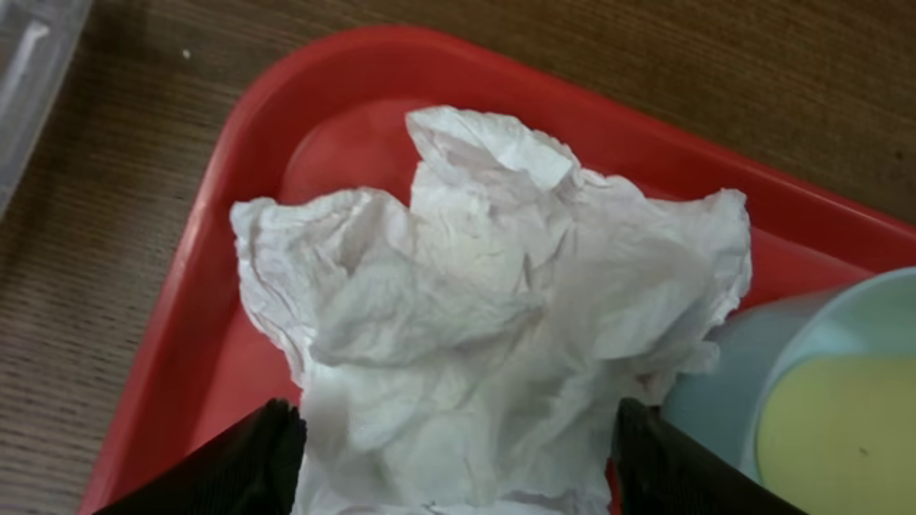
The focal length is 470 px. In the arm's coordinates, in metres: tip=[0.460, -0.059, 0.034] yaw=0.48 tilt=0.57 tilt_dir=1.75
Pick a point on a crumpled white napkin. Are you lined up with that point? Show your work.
Crumpled white napkin: pixel (487, 286)
Going straight down, the gripper lands at: (443, 408)
Error right in the picture ≈ 0.010 m
Error up in the picture ≈ 0.028 m
Picture right, in the arm's axes = (cos(yaw), sin(yaw)) = (cos(0.48), sin(0.48)) = (0.887, 0.462)
Picture up, in the arm's axes = (-sin(yaw), cos(yaw)) = (-0.462, 0.887)
Move = error right × picture right + error up × picture up = 0.010 × (0.887, 0.462) + 0.028 × (-0.462, 0.887) = (-0.004, 0.029) m
New position = tip + move = (0.460, -0.059) + (-0.004, 0.029) = (0.456, -0.030) m
Distance to move = √((-0.004)² + 0.029²) = 0.029 m
Lined up (within 0.02 m)? 0.029 ≥ 0.02, so no
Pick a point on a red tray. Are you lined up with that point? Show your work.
Red tray: pixel (158, 356)
Going straight down, the gripper lands at: (443, 408)
Error right in the picture ≈ -0.066 m
Error up in the picture ≈ 0.010 m
Picture right, in the arm's axes = (cos(yaw), sin(yaw)) = (cos(0.48), sin(0.48)) = (0.887, 0.462)
Picture up, in the arm's axes = (-sin(yaw), cos(yaw)) = (-0.462, 0.887)
Move = error right × picture right + error up × picture up = -0.066 × (0.887, 0.462) + 0.010 × (-0.462, 0.887) = (-0.063, -0.022) m
New position = tip + move = (0.460, -0.059) + (-0.063, -0.022) = (0.397, -0.081) m
Distance to move = √((-0.063)² + (-0.022)²) = 0.067 m
Lined up (within 0.02 m)? 0.067 ≥ 0.02, so no
